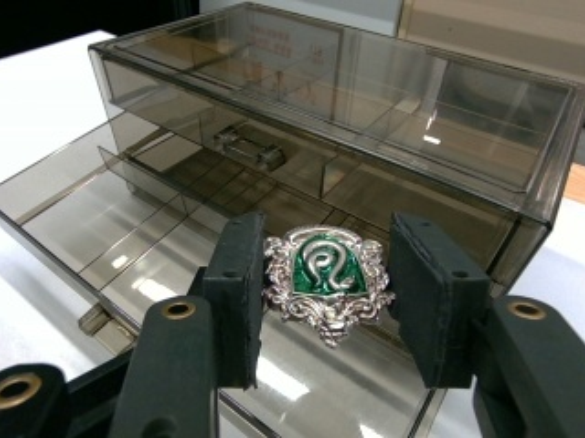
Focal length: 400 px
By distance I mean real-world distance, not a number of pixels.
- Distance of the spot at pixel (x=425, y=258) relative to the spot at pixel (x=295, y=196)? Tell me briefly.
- Approximately 107 mm.
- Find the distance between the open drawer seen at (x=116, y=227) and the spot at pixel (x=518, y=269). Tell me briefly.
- Looks like 229 mm.
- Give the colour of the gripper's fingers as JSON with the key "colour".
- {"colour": "black"}
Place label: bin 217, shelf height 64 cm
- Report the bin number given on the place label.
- Bin 217
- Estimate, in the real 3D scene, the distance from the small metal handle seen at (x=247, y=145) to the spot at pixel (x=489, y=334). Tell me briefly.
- I'd say 132 mm.
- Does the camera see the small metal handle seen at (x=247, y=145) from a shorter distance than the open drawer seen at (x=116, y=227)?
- yes
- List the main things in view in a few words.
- Gripper fingers, silver and green ornament, clear smoky drawer box, white table
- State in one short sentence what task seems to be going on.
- The gripper seems to be placing an ornate badge into an open drawer or taking it out.
